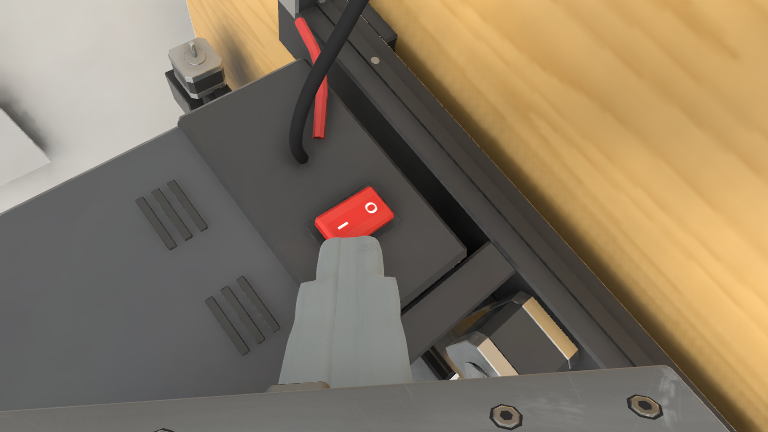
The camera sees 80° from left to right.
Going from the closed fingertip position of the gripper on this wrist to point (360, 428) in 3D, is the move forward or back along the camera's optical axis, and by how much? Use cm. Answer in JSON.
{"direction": "back", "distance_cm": 9.6}

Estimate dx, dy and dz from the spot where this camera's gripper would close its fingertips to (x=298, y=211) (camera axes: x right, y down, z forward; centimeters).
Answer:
(-2.8, -1.8, 4.7)

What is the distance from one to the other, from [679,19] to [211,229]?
19.4 cm

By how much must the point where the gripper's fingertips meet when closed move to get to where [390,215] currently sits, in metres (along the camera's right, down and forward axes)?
(0.014, -0.016, 0.048)

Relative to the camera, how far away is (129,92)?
27.12 inches

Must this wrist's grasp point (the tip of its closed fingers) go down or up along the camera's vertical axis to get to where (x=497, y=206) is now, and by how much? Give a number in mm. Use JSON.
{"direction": "up", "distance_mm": 21}

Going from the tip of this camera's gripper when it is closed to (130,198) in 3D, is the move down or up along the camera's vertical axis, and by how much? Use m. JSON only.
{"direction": "up", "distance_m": 0.024}

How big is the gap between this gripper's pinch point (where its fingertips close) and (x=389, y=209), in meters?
0.055

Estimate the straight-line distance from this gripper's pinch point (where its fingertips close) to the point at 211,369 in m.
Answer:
0.074

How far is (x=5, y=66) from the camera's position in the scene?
0.535 meters

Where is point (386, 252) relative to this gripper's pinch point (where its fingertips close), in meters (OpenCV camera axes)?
(0.012, 0.000, 0.048)

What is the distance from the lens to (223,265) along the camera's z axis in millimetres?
197

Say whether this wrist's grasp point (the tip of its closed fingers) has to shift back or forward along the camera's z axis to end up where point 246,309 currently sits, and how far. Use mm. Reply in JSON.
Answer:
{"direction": "forward", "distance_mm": 30}

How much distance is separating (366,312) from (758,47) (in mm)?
141

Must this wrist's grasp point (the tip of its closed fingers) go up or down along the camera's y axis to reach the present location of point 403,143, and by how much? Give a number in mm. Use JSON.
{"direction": "up", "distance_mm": 55}

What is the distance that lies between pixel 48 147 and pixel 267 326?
66.8 centimetres

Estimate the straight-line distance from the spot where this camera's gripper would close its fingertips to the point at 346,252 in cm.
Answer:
1.6

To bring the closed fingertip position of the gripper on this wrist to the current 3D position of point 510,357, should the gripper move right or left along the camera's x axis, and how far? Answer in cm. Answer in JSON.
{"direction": "right", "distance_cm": 7.0}

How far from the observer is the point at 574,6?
0.177m

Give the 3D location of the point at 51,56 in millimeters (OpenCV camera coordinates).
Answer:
(-406, -195, 562)
